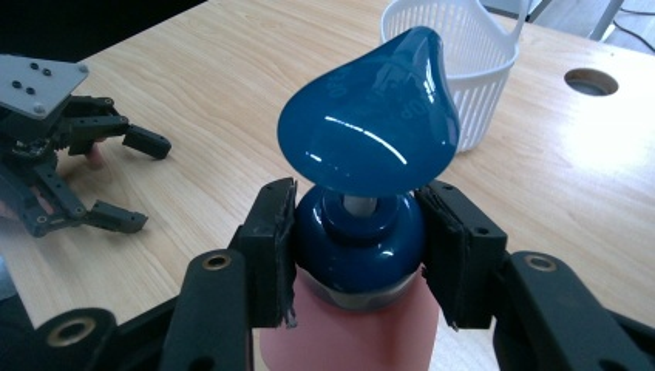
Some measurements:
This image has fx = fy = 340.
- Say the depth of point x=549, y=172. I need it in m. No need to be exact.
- 0.29 m.
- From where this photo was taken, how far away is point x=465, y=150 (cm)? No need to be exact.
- 30 cm.
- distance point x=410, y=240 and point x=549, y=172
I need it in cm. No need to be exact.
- 27 cm.
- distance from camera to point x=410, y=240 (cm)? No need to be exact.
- 8 cm.
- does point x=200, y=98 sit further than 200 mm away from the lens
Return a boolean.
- True
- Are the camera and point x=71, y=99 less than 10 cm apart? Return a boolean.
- False
